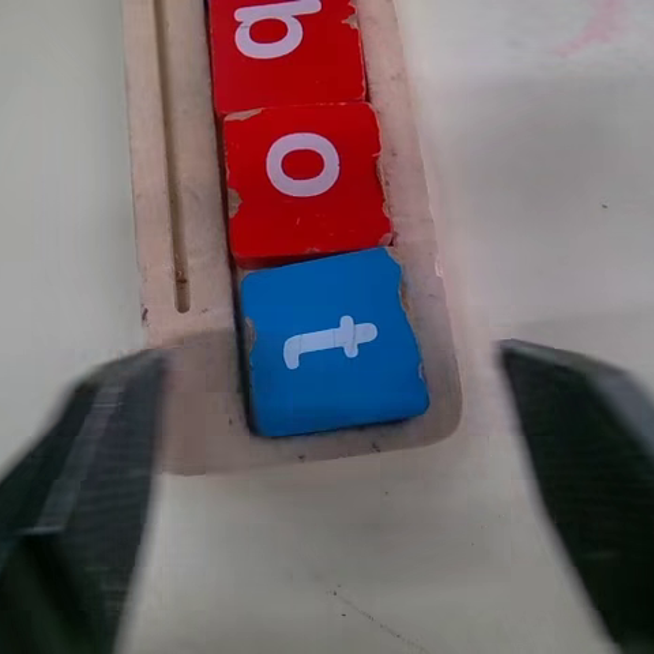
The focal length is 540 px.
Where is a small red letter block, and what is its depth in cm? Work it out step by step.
Location: (285, 53)
Edge pixels: (213, 58), (361, 49)
Apparent size = √((361 − 213)² + (58 − 49)²) = 148 px
Physical size ≈ 3.1 cm
Distance from the camera = focal length × physical size ÷ apparent size = 540 × 3.1 ÷ 148 = 11.3 cm
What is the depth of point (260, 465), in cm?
10.1
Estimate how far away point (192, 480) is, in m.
0.100
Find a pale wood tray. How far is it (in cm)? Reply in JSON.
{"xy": [188, 312], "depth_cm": 10.7}
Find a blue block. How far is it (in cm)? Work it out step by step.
Location: (334, 357)
Edge pixels: (312, 262), (344, 427)
Apparent size = √((344 − 312)² + (427 − 262)²) = 168 px
Physical size ≈ 3.1 cm
Distance from the camera = focal length × physical size ÷ apparent size = 540 × 3.1 ÷ 168 = 10.0 cm
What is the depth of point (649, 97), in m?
0.113
